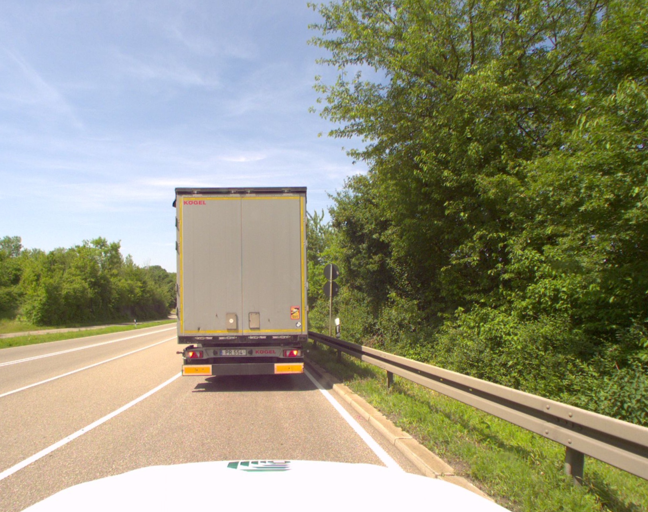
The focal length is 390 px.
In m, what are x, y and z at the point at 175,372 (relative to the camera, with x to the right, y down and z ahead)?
(-3.91, 3.00, 9.41)

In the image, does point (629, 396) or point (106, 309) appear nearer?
point (629, 396)

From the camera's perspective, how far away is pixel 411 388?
7587 millimetres

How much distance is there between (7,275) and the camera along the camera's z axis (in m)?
56.3

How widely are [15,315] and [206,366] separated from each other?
154 ft

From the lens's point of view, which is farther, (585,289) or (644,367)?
(585,289)

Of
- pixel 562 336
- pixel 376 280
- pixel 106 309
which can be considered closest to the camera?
pixel 562 336

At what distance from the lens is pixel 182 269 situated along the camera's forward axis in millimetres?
7253

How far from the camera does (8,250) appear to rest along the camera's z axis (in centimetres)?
6449

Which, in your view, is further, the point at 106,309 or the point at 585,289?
the point at 106,309

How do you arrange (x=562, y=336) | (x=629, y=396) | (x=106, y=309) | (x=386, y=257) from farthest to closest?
(x=106, y=309) > (x=386, y=257) > (x=562, y=336) > (x=629, y=396)

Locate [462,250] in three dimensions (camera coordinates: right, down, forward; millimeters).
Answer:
(2976, -50, 9562)

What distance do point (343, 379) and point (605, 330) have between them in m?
4.29

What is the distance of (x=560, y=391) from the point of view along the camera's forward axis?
20.6ft

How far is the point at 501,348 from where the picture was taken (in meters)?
8.04

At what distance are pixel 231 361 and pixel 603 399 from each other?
6204 mm

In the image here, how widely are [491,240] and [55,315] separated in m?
43.7

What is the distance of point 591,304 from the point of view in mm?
6787

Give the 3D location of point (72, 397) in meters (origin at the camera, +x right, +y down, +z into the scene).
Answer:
(-4.66, 2.55, 6.21)

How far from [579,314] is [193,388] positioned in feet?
21.9

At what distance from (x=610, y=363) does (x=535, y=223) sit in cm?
361

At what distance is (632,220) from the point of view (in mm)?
5379

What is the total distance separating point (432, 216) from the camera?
36.8 ft
